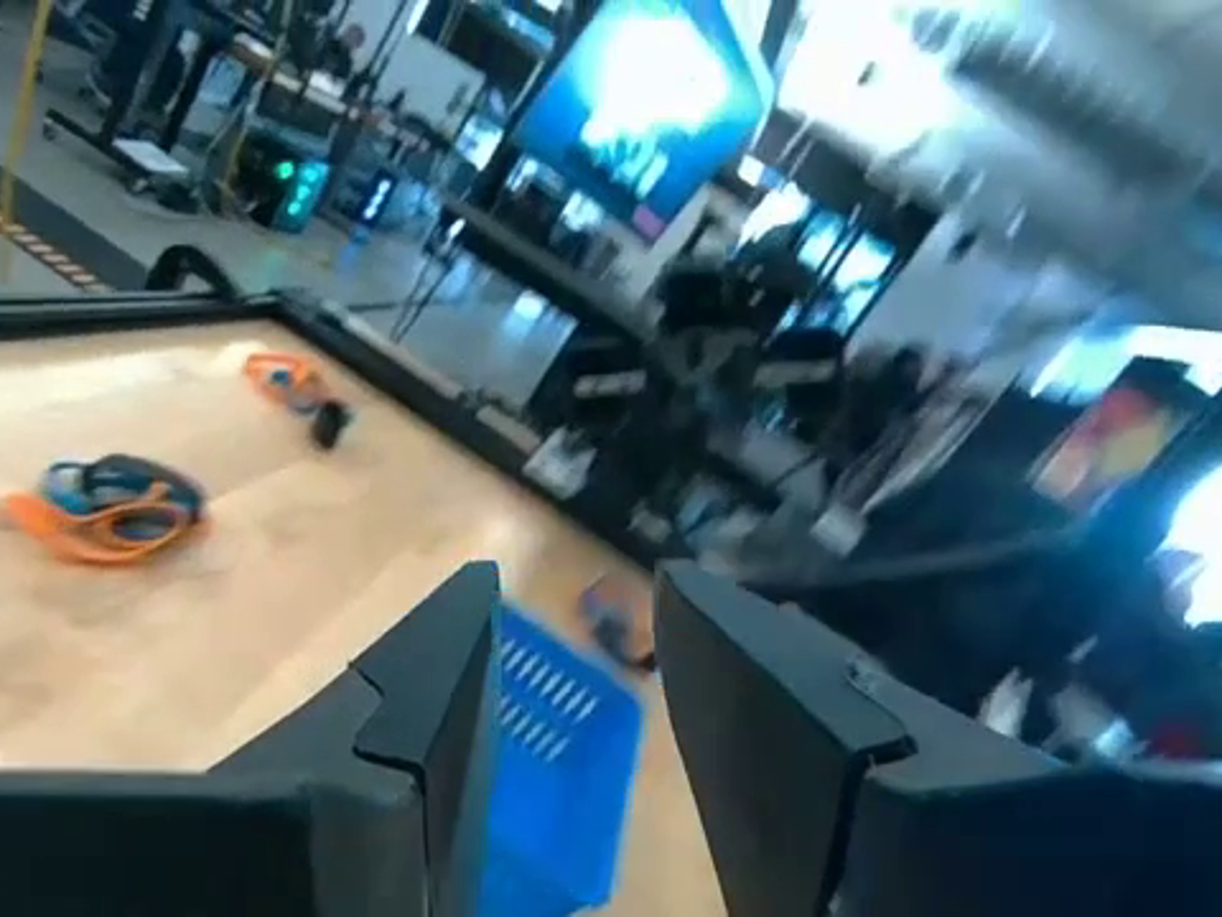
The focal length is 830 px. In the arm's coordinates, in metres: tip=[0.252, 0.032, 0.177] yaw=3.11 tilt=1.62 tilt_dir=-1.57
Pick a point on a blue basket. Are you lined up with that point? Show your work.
Blue basket: pixel (568, 714)
Spot straight below the gripper: below the picture
Gap right in the picture ≈ 0.119 m
Gap up in the picture ≈ 0.257 m
Picture right, in the arm's axes = (cos(yaw), sin(yaw)) = (cos(3.11), sin(3.11)) = (-1.000, 0.032)
Picture up, in the arm's axes = (-sin(yaw), cos(yaw)) = (-0.032, -1.000)
Move = gap right * picture right + gap up * picture up = 0.119 * (-1.000, 0.032) + 0.257 * (-0.032, -1.000) = (-0.127, -0.253) m
New position = tip + move = (0.252, 0.032) + (-0.127, -0.253) = (0.125, -0.221) m
Length of the move = sqrt((-0.127)^2 + (-0.253)^2) = 0.283 m
Lined up (within 0.02 m)? 0.283 >= 0.02, so no
